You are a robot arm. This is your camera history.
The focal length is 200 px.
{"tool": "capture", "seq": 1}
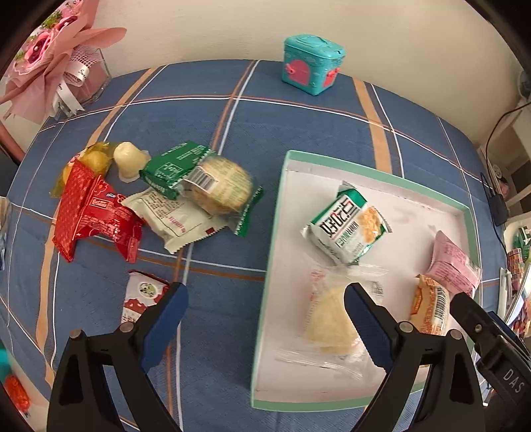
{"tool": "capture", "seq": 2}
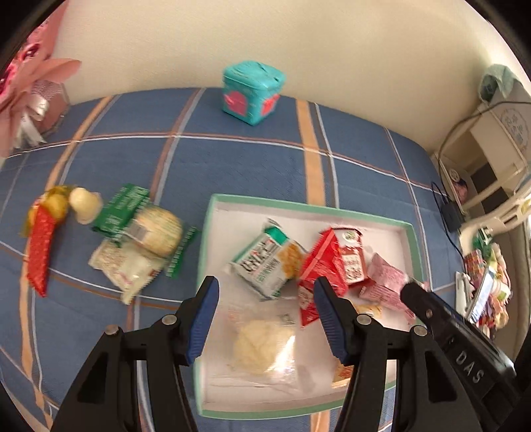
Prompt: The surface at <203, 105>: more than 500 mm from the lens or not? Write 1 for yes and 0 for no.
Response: 0

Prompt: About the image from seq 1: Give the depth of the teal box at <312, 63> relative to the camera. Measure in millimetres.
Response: 211 mm

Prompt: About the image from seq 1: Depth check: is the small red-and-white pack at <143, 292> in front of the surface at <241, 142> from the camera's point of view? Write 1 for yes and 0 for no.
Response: 1

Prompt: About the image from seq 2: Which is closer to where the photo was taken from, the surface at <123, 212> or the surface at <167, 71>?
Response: the surface at <123, 212>

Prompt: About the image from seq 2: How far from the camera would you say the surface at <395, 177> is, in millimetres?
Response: 329 mm

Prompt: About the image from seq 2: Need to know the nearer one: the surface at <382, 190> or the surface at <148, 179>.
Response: the surface at <148, 179>

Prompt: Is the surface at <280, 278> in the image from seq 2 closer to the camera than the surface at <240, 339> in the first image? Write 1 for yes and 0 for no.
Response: 0

